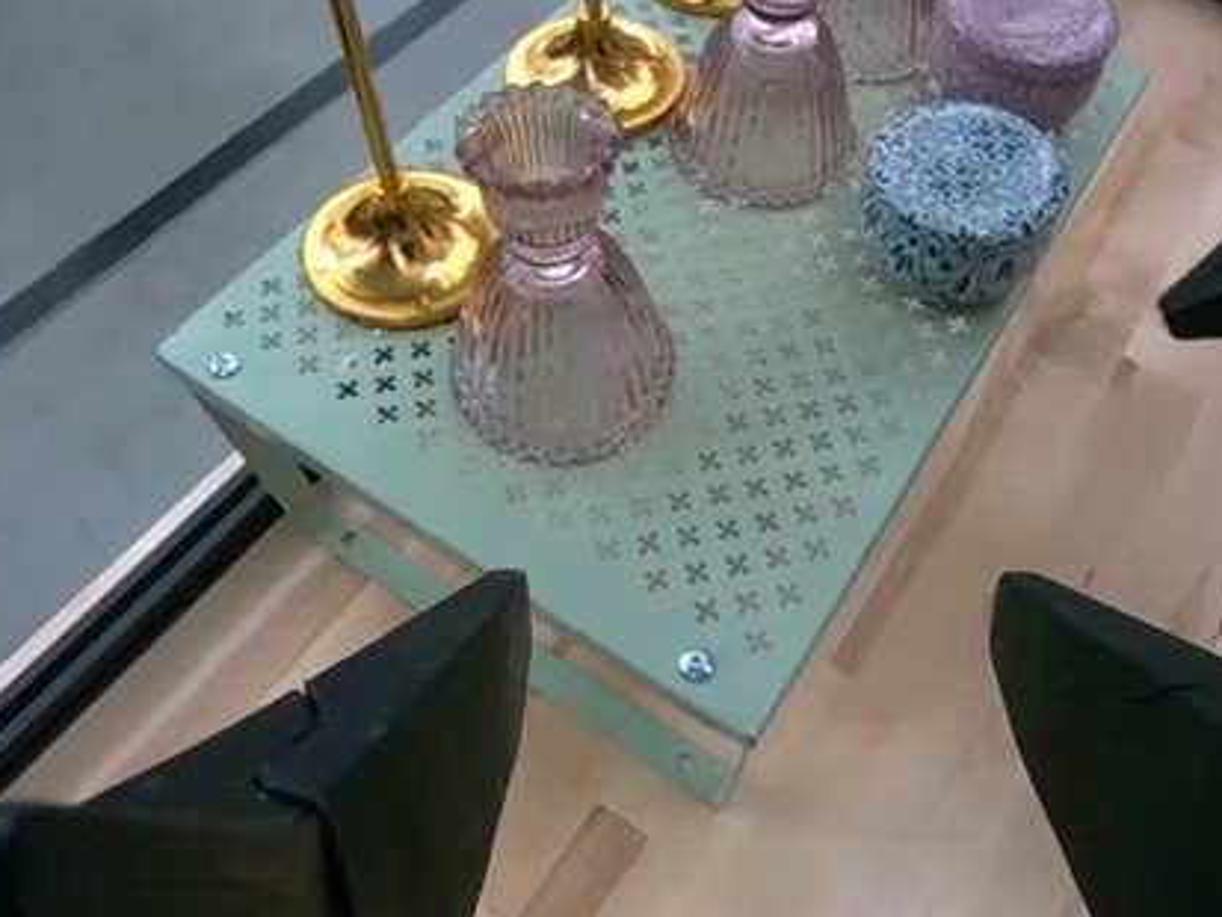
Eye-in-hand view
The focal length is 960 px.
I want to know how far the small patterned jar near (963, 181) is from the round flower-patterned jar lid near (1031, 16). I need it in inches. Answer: Looks like 3.5 in.
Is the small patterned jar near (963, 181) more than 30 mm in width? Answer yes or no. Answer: Yes.
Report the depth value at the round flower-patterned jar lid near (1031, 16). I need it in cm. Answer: I'd estimate 33.1 cm.
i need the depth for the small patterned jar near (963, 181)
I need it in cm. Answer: Its depth is about 29.0 cm.
